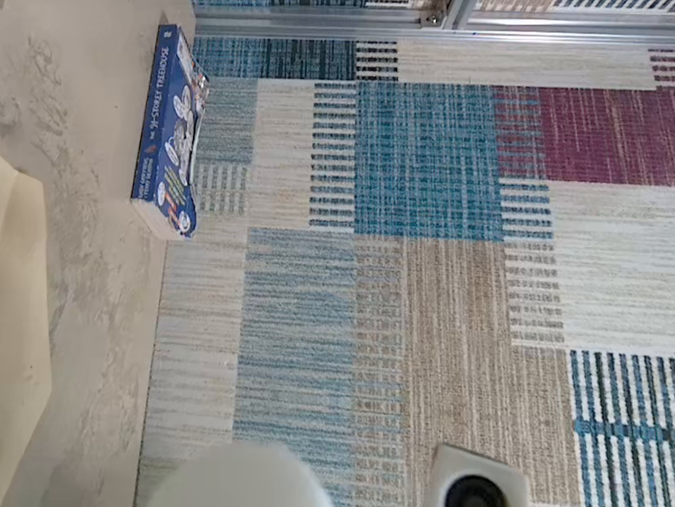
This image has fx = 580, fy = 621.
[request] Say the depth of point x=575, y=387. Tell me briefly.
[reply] 77.7cm, roughly.
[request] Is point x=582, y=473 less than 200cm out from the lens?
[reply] yep
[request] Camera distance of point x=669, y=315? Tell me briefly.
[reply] Roughly 80.1cm.
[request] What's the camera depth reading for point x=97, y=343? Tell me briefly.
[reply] Around 49.5cm.
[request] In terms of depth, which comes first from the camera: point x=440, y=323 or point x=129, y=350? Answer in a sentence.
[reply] The nearer one is point x=129, y=350.
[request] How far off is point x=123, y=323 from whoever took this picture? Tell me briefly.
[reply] 56.3cm, roughly.
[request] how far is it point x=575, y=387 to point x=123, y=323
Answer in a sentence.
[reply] It's about 53.4cm.
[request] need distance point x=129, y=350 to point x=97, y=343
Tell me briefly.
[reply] Roughly 9.7cm in a straight line.
